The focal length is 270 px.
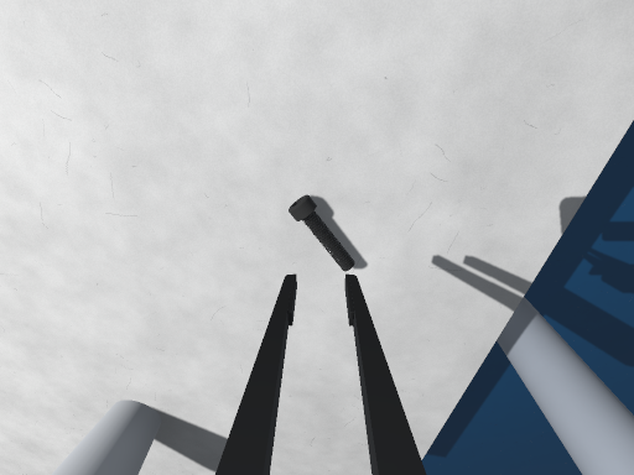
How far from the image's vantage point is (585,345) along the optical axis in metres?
1.018

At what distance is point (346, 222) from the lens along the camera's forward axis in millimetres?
173

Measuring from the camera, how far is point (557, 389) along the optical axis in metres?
0.382

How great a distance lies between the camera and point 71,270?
210 millimetres

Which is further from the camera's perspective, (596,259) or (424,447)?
(596,259)

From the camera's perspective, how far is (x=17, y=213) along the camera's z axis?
0.191 m

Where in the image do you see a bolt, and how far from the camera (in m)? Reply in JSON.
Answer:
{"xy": [321, 230], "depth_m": 0.164}

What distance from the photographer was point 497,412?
1228mm

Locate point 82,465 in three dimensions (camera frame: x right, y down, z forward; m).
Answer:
(-0.194, 0.189, 0.226)

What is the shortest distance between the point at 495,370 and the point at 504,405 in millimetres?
235

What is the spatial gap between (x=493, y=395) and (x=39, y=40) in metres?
1.583

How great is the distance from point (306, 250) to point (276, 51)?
0.371ft

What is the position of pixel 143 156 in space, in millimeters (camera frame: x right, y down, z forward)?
(-105, -49, 165)

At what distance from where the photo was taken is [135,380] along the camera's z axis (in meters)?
0.266

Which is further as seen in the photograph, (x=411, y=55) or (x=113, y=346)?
(x=113, y=346)

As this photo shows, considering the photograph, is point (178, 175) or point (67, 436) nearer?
point (178, 175)

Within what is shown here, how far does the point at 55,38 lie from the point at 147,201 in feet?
0.297

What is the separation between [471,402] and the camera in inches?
47.75
